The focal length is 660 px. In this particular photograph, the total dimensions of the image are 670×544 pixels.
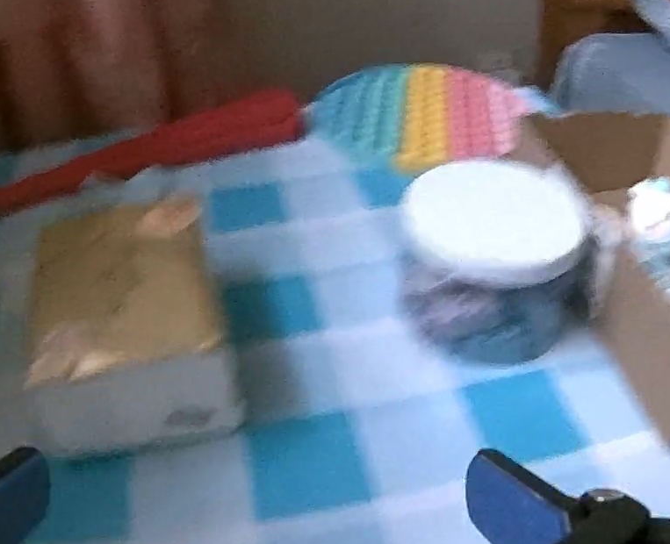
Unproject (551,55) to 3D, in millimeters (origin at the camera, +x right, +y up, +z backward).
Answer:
(426, 418, -1177)

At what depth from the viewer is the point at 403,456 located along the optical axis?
29.0 cm

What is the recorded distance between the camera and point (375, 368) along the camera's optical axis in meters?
0.33

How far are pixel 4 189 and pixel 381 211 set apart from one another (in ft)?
0.95

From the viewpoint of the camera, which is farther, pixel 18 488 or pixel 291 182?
pixel 291 182

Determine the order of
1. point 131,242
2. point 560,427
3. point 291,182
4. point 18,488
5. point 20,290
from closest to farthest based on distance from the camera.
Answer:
point 18,488 < point 560,427 < point 131,242 < point 20,290 < point 291,182

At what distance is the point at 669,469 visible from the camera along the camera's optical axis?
0.902ft

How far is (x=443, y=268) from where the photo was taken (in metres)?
0.31

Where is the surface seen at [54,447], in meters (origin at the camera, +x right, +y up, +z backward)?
(-0.128, -0.081, -0.274)

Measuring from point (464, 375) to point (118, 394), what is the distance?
0.17m

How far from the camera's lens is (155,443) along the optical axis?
11.47 inches

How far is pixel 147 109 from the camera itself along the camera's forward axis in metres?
0.61

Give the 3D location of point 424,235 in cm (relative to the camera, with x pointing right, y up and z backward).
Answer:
(4.3, 1.7, -31.0)

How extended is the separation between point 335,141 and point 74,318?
0.967 ft

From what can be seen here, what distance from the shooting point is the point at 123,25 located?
555 mm

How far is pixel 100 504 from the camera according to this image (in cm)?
26.7

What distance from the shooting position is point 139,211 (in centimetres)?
34.3

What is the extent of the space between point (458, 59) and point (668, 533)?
51.65 inches

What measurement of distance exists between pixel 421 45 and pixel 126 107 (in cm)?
80.6

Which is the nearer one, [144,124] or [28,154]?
[28,154]

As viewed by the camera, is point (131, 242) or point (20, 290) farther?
point (20, 290)

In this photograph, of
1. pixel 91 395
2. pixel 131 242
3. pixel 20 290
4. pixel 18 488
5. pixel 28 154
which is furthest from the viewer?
pixel 28 154

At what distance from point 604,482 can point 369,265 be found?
0.630 ft
